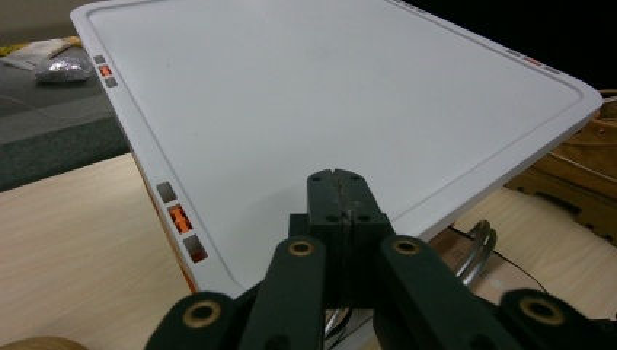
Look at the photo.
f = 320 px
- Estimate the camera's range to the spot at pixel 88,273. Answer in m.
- 0.262m.
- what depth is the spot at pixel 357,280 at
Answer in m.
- 0.078m.
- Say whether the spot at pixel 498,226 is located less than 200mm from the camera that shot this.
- No.
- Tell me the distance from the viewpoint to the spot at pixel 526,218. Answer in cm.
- 34.5cm.
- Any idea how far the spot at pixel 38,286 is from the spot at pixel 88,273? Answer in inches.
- 1.4in.
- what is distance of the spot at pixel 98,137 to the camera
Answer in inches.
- 50.1in.
